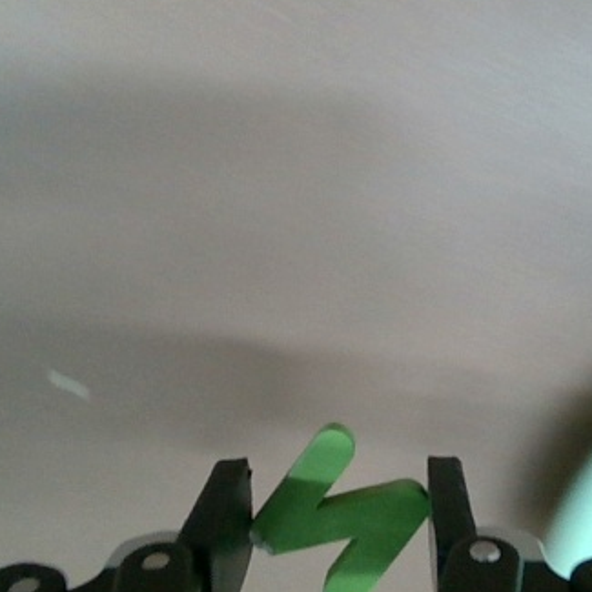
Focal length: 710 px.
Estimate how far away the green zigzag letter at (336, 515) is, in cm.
14.6
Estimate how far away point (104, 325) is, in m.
0.218
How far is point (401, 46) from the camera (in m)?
0.210
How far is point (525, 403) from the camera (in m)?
0.229
